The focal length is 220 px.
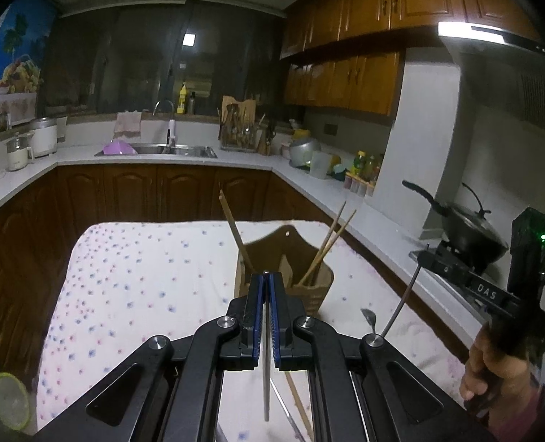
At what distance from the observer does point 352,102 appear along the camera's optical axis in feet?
3.527

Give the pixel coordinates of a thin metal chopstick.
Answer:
(266, 365)

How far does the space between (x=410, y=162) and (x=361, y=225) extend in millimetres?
403

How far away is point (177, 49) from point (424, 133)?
191.4cm

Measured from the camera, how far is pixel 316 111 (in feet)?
6.096

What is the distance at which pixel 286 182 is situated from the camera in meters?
1.243

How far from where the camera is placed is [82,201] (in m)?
1.006

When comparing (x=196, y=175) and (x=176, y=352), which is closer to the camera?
(x=176, y=352)

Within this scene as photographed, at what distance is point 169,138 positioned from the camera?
56.33 inches

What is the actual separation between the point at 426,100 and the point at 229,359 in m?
1.103

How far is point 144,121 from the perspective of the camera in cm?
140.3

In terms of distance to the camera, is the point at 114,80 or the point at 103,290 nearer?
the point at 103,290

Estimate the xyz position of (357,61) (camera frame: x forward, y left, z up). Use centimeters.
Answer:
(98.0, -50.3, 92.2)

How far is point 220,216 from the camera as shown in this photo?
56.89 inches

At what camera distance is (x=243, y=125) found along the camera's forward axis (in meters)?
1.578

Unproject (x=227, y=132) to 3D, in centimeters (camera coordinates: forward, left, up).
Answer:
(154.7, 32.7, 66.5)

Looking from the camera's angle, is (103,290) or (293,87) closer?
(103,290)

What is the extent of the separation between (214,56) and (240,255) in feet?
6.368

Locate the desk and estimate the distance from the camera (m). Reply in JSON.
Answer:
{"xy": [141, 275], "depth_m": 0.406}
